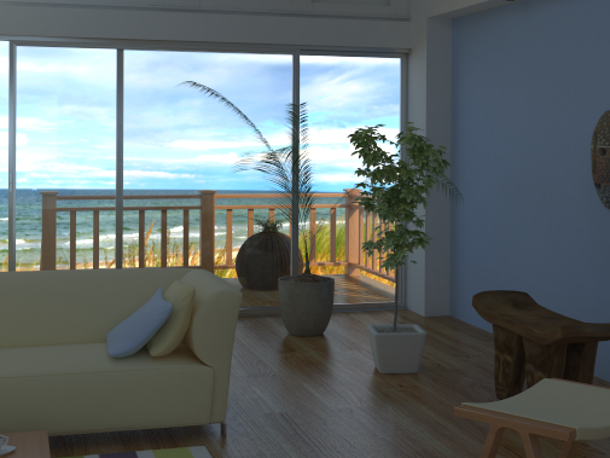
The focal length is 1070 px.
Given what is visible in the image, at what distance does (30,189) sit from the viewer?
295 inches

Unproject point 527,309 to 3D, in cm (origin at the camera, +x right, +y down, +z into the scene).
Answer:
(115, 42, 553)

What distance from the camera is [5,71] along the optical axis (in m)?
13.7

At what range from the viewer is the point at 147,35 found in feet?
24.8

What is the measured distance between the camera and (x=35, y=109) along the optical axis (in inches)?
294

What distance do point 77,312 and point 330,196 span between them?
3.25 metres

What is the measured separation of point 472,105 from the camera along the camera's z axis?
24.5ft

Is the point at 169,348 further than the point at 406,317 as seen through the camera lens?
No

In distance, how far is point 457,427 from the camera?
495cm

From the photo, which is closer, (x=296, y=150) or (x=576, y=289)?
(x=576, y=289)

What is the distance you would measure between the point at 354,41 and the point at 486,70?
3.79ft

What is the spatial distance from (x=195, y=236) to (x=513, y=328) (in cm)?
319

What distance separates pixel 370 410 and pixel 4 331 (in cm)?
177

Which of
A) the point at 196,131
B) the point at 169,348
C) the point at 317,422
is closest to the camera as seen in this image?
the point at 169,348

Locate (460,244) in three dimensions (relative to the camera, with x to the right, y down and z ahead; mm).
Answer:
(1130, 113, 7757)

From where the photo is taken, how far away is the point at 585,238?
237 inches

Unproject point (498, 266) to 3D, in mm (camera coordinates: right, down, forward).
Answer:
(1293, 249, 7153)

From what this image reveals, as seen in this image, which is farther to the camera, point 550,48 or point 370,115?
point 370,115

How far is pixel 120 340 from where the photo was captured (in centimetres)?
475

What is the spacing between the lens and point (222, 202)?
786cm

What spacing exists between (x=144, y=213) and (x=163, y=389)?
126 inches

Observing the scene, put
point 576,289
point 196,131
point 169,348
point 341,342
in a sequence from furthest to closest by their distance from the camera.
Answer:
point 196,131
point 341,342
point 576,289
point 169,348

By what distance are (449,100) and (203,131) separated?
5.99ft
